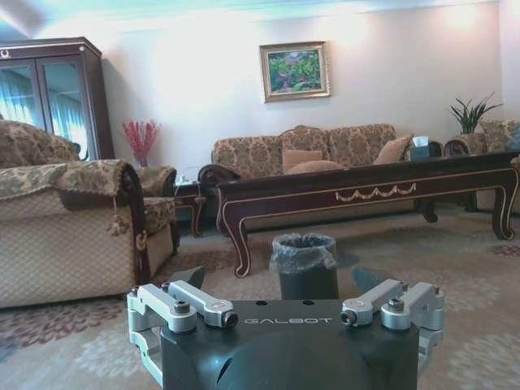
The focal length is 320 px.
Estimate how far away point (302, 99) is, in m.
3.853
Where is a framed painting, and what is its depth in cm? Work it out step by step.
Pixel: (295, 68)
Opposite edges: (262, 73), (328, 67)
Apparent span = sqrt((328 - 262)**2 + (73 - 67)**2) = 66 px
True span ~ 79.1 cm
Distance from the camera = focal length * true span / apparent span = 320 * 79.1 / 66 = 383.5 cm
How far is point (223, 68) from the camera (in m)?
3.758
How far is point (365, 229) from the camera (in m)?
2.590
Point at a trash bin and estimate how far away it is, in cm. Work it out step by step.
Pixel: (304, 263)
Opposite edges: (270, 267), (335, 265)
Apparent span = sqrt((335 - 270)**2 + (267 - 265)**2) = 65 px
True span ~ 24.4 cm
Distance from the camera = focal length * true span / apparent span = 320 * 24.4 / 65 = 120.1 cm
